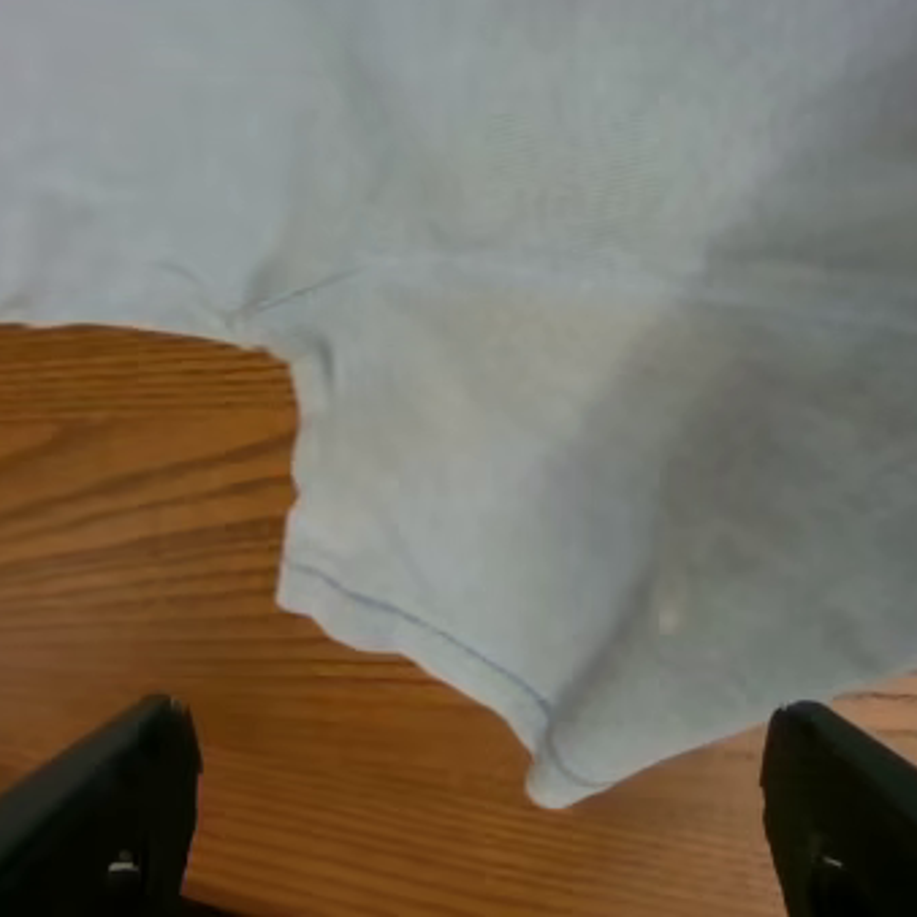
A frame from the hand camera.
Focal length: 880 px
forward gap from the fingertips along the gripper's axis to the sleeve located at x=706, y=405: 9.3cm
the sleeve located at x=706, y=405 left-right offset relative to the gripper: 4.6cm to the right
